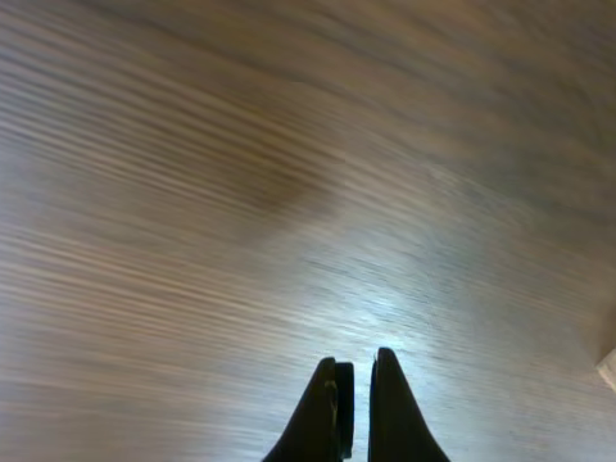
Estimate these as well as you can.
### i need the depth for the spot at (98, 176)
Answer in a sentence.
It's 100mm away.

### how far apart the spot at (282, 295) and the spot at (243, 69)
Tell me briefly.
Looks like 62mm.

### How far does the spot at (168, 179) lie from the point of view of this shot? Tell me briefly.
Estimated at 102mm.

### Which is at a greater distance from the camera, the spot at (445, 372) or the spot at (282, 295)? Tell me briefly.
Looks like the spot at (445, 372).

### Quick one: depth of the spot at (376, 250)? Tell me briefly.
Approximately 118mm.

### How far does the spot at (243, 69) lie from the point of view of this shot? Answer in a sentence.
I'd say 92mm.

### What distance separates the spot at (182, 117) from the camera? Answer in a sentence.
I'd estimate 95mm.

